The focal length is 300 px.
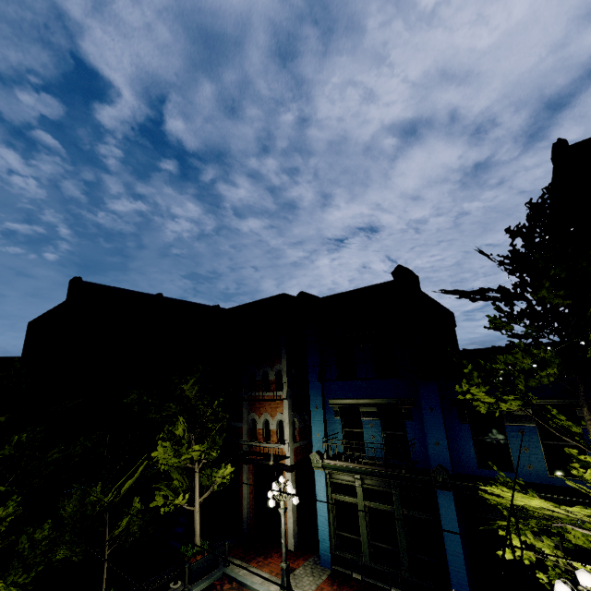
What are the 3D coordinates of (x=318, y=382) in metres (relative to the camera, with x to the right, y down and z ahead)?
(1.05, 4.07, 13.77)

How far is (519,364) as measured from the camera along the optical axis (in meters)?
7.60

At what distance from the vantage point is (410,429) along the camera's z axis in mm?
11195

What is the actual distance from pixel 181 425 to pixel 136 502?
327 cm

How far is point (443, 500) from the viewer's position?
32.4ft

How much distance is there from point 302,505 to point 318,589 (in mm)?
4003

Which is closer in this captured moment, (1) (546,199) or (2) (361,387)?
(1) (546,199)

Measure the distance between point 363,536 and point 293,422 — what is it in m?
5.53

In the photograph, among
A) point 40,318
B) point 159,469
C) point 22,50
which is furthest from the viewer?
point 22,50

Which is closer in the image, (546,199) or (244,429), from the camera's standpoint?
(546,199)

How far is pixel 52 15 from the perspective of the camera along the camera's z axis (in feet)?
260

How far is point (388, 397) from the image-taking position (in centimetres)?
1192

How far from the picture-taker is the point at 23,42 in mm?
78125

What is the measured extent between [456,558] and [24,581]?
40.7 feet

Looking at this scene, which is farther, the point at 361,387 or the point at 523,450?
the point at 361,387

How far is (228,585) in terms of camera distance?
37.1 ft

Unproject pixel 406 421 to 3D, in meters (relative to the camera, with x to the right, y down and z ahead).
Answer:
(4.27, 4.83, 11.33)

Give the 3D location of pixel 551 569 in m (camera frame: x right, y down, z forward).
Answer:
(5.13, 5.48, 5.91)

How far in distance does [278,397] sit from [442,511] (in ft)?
27.3

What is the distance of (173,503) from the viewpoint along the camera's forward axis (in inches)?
437

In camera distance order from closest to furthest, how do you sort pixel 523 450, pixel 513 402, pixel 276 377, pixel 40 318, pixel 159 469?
1. pixel 513 402
2. pixel 523 450
3. pixel 276 377
4. pixel 159 469
5. pixel 40 318

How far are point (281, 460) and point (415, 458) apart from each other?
605cm

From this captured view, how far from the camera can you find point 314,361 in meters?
14.1
